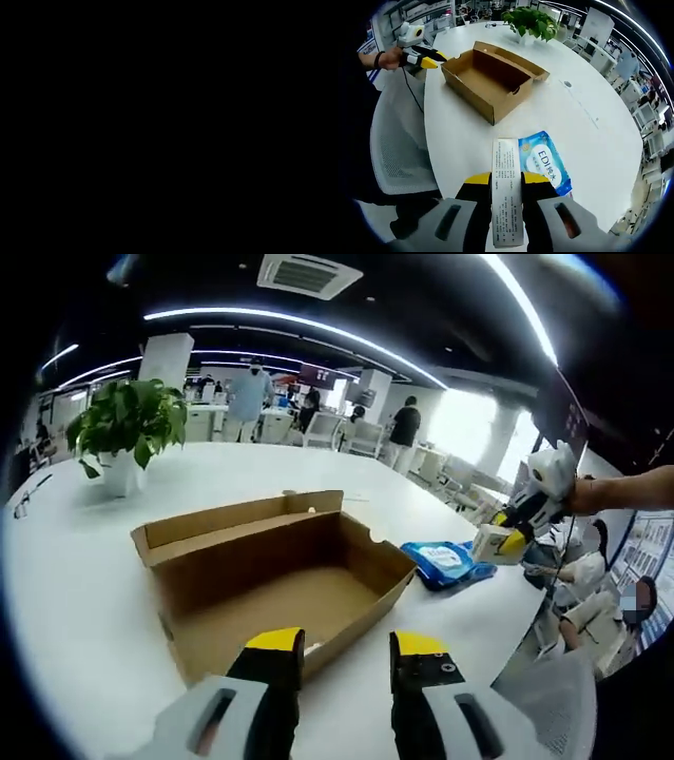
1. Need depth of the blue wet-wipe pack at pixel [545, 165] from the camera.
About 221 millimetres.
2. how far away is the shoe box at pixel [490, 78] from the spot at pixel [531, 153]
About 309 millimetres.
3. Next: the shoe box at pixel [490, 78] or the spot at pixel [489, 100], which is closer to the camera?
The spot at pixel [489, 100].
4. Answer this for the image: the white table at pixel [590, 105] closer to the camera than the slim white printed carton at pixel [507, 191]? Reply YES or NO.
NO.
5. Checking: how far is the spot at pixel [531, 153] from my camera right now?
About 230 millimetres.
